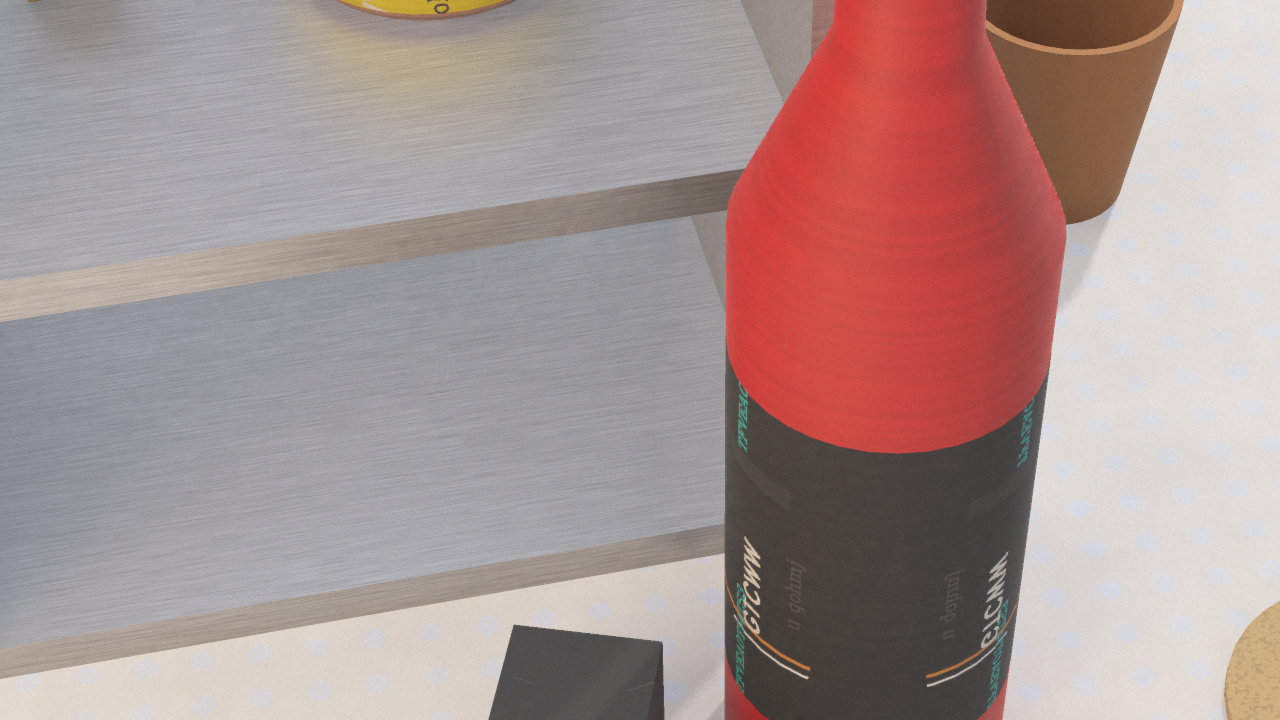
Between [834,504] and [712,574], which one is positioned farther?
[712,574]

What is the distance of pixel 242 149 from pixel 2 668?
17.3 centimetres

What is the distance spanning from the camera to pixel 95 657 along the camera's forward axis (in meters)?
0.687

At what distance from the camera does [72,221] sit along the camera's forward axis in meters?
0.604

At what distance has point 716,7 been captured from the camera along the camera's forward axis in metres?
0.665

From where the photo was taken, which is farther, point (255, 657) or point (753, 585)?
point (255, 657)

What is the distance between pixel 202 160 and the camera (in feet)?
2.036

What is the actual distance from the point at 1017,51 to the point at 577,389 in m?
0.178

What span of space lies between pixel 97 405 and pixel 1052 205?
1.133 feet

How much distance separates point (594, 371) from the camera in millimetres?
753

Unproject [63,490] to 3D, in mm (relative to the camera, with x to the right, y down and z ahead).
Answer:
(-174, 39, 720)

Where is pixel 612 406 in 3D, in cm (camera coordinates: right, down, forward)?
(-0.9, 1.4, 74.1)

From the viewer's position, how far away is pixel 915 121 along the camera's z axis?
1.615 feet

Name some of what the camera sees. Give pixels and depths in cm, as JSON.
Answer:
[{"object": "cup", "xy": [1083, 87], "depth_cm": 76.7}]

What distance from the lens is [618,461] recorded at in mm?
724

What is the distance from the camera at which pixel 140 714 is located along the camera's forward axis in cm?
67.4

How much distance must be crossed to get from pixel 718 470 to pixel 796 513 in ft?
0.536

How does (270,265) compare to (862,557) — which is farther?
(270,265)
